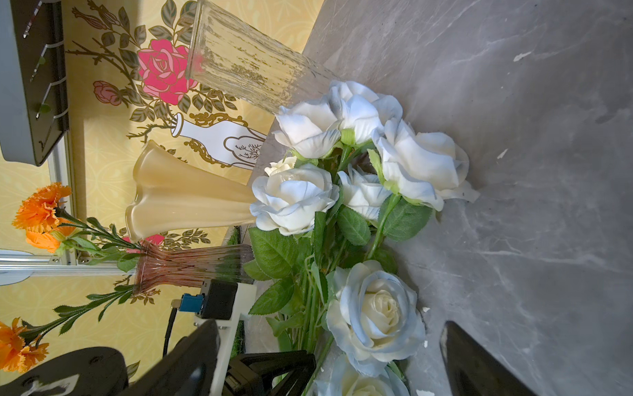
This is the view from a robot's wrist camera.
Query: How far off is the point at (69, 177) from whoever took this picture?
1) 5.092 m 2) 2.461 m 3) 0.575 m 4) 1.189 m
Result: 3
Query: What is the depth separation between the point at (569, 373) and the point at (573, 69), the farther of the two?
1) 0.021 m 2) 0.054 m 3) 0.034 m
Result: 1
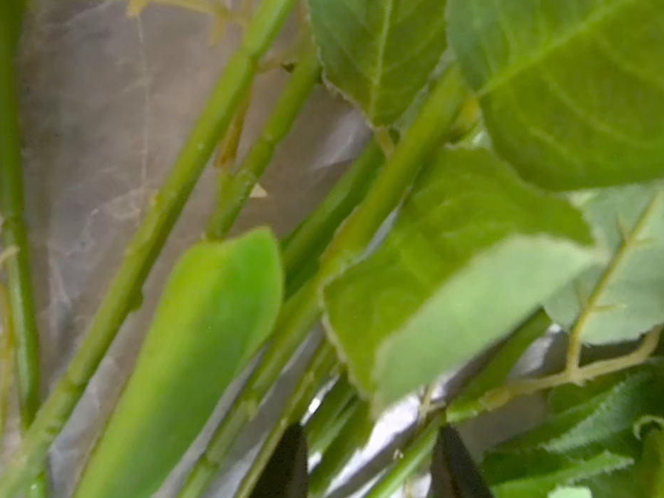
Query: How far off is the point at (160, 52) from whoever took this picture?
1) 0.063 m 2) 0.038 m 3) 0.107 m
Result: 3
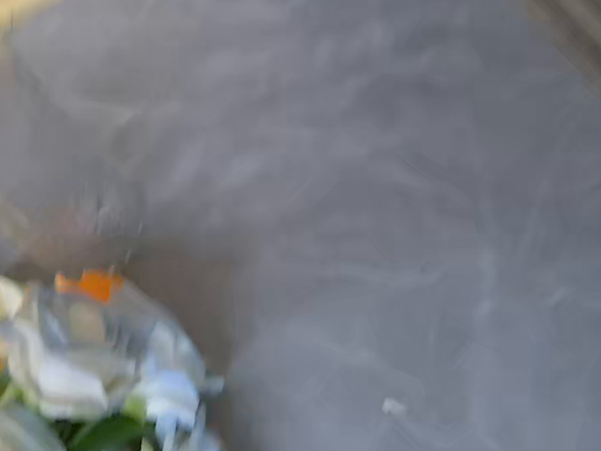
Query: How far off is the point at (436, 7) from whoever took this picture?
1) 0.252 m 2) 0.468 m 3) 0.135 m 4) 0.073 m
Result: 2
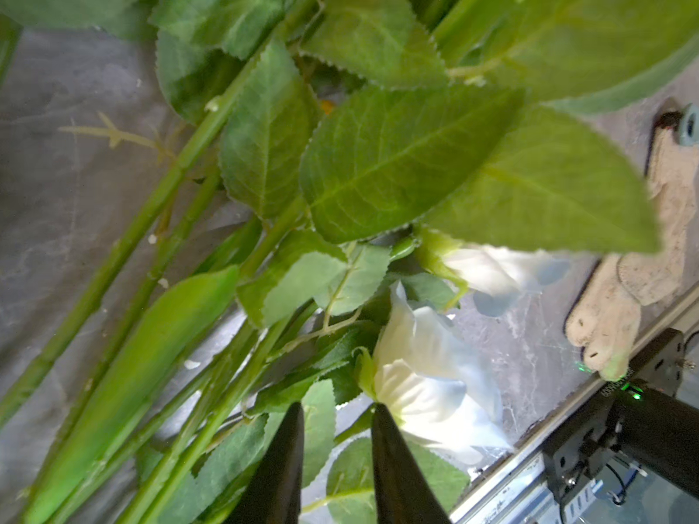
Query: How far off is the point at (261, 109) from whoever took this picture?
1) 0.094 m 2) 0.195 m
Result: 1
